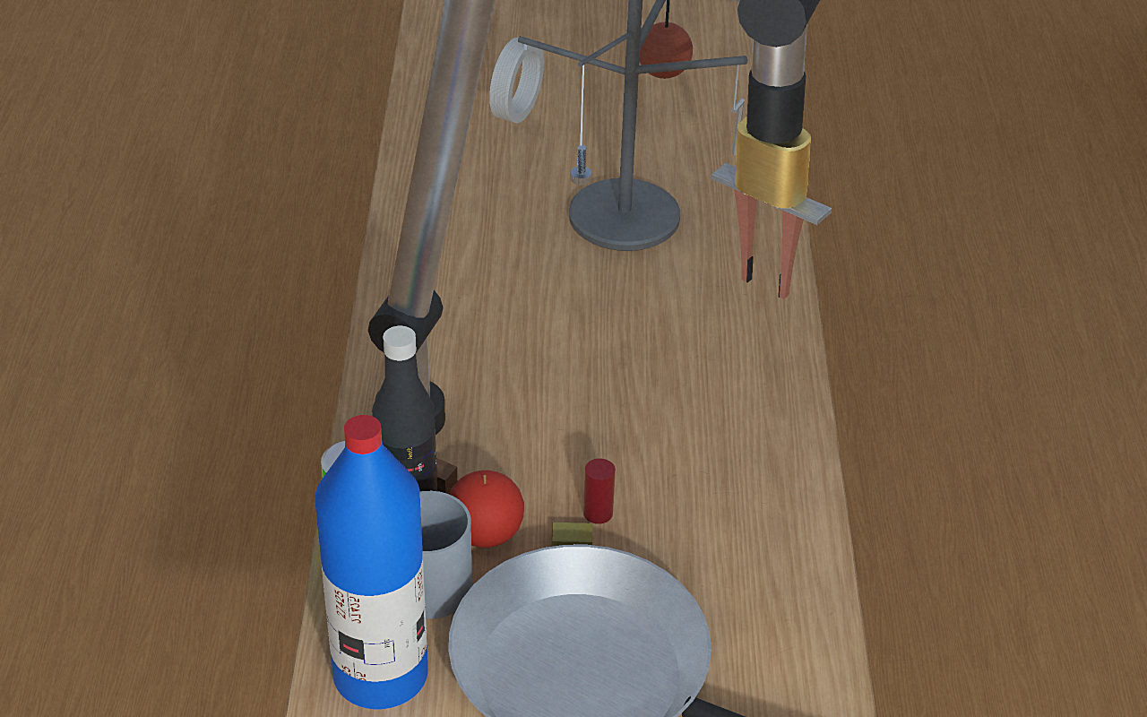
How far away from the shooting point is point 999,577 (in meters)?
2.613

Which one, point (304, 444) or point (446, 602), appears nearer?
point (446, 602)

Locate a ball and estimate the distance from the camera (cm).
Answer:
(666, 47), 212.2 cm

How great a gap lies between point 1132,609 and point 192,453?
1.407 meters

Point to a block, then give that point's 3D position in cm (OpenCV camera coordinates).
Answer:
[571,533], at (-0.2, 17.4, 179.4)

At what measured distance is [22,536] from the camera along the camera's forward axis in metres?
2.629

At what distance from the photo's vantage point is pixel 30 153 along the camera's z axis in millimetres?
3349

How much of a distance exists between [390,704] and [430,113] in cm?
53.7

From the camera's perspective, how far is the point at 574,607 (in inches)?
68.29

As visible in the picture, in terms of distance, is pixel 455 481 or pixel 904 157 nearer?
pixel 455 481

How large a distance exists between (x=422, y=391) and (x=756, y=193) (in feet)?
1.262

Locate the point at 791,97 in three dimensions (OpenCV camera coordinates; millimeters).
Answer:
(179, -214, 1483)

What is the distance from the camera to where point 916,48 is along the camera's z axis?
12.132 feet

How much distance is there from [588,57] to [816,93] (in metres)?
1.708

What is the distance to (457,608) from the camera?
1677mm

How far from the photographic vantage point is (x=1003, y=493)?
274.2cm

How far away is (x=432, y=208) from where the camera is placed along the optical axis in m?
1.702

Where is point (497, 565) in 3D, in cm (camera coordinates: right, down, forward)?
(-7.2, 19.7, 171.7)

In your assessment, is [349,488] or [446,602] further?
[446,602]
